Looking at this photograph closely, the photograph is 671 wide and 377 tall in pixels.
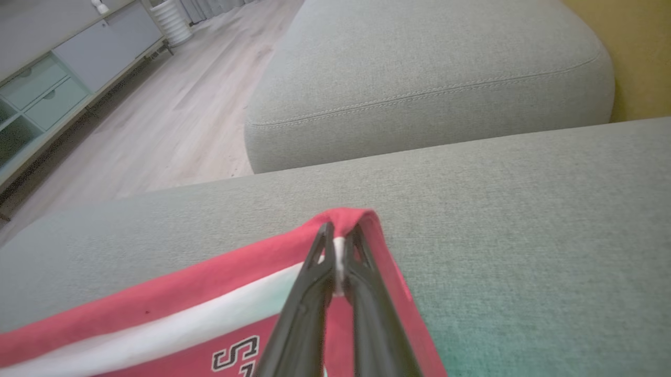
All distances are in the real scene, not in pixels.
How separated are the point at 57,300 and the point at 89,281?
0.120ft

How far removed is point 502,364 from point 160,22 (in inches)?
138.96

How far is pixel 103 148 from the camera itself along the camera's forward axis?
1510 mm

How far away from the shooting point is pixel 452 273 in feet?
0.465

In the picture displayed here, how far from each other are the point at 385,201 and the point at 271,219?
0.093m

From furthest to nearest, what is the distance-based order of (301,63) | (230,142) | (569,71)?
(230,142) > (301,63) > (569,71)

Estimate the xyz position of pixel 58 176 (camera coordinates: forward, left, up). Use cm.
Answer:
(148.0, 167.1, 19.9)

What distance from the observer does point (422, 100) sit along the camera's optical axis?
0.346 m

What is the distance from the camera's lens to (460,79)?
1.086 feet

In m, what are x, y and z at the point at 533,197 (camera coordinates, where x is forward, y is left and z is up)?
(0.159, -0.124, 0.008)

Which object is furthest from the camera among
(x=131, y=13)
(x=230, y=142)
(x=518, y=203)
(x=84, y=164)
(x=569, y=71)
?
(x=131, y=13)

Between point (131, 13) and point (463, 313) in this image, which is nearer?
point (463, 313)

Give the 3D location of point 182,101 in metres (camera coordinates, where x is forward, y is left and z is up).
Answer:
(1.568, 0.946, 0.666)

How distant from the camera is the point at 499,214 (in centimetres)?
15.7

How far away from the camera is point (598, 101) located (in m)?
0.316

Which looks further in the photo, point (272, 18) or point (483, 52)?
point (272, 18)

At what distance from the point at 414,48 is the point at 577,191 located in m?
0.314

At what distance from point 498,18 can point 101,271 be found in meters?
0.581

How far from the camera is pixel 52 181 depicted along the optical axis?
4.801ft

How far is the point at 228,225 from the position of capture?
221 millimetres

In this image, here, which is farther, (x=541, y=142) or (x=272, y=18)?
(x=272, y=18)

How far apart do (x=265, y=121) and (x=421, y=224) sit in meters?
0.344

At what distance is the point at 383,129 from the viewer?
0.372 m
